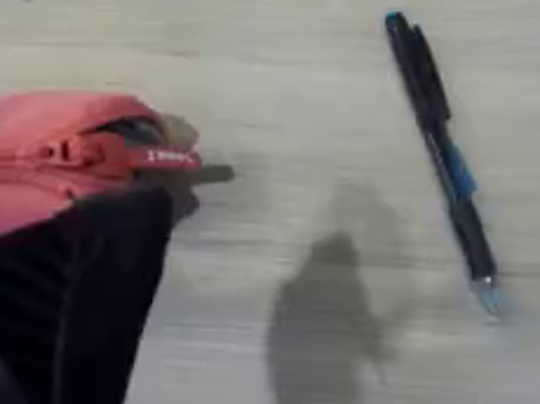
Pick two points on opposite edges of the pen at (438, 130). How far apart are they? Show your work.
Physical size: about 14.2 cm
Edge pixels: (398, 12), (500, 310)
Size in pixels = sqrt((500 - 398)^2 + (310 - 12)^2) = 315 px
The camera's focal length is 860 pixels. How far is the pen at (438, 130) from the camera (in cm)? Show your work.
Distance = focal length * physical size / size in pixels = 860 * 14.2 / 315 = 38.8 cm
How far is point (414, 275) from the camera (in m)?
0.380
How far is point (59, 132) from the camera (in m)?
0.315
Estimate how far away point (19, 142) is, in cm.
31.2
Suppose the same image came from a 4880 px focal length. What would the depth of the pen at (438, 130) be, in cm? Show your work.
Distance = focal length * physical size / size in pixels = 4880 * 14.2 / 315 = 220.0 cm
